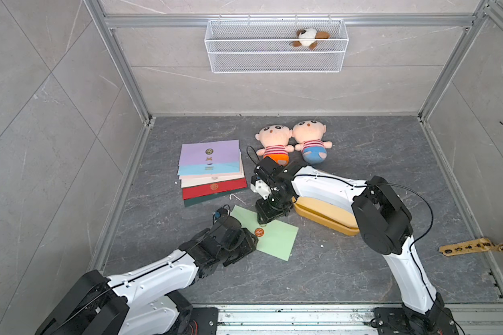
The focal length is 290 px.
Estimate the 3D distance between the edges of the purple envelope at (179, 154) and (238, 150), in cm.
22.3
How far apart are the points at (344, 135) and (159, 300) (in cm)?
83.8
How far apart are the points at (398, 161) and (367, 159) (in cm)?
11.4
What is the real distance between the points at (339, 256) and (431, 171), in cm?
48.9
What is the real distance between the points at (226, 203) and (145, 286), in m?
0.481
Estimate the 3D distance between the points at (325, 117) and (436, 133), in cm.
46.7
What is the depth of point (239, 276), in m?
0.828
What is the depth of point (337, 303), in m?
0.785
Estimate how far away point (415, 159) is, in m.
1.090
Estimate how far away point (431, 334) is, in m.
0.684
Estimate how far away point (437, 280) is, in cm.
81.9
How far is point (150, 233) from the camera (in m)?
0.908
